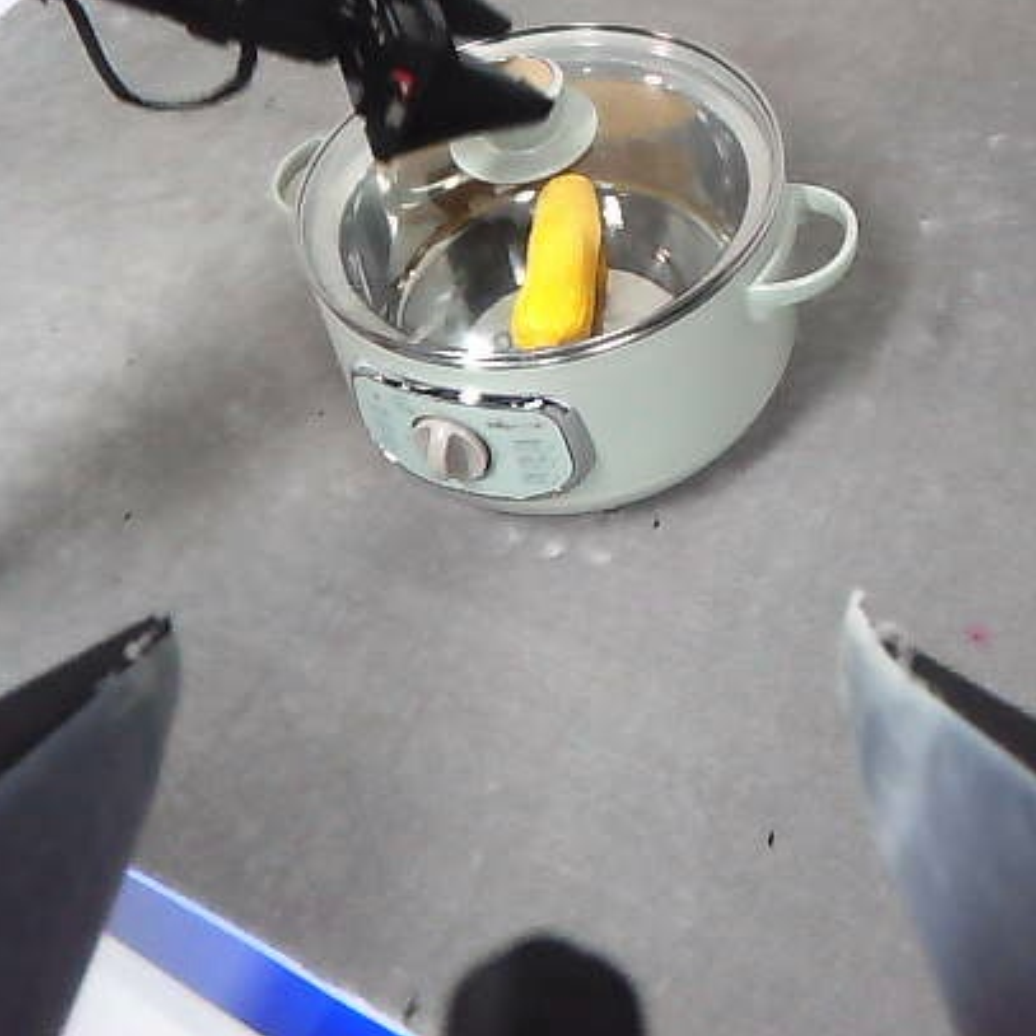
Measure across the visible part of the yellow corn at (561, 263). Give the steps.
Real size: about 4.4 cm
Opposite edges: (528, 256), (605, 274)
Apparent size = sqrt((605 - 528)^2 + (274 - 256)^2) = 79 px
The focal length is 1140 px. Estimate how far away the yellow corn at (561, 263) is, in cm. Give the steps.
Distance = focal length * real size / apparent size = 1140 * 4.4 / 79 = 63.5 cm
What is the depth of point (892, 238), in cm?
67.0
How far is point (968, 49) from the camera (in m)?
0.754
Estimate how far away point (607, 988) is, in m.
0.431
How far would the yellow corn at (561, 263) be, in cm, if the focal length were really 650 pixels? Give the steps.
Distance = focal length * real size / apparent size = 650 * 4.4 / 79 = 36.2 cm
